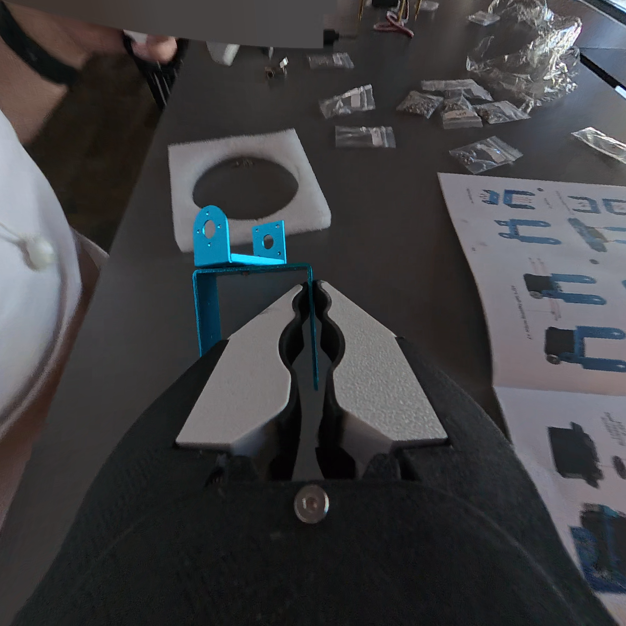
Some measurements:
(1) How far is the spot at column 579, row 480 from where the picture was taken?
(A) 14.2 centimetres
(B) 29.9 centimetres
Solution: A
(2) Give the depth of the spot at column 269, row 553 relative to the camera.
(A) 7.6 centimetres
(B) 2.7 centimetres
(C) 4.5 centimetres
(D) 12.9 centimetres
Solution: C
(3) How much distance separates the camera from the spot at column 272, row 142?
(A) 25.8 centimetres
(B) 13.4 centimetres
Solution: A
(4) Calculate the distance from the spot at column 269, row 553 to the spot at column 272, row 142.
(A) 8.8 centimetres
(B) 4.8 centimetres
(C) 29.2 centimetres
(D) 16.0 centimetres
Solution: C
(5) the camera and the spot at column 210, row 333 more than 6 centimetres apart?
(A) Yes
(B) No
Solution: A
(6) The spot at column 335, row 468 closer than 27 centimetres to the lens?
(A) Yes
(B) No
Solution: A
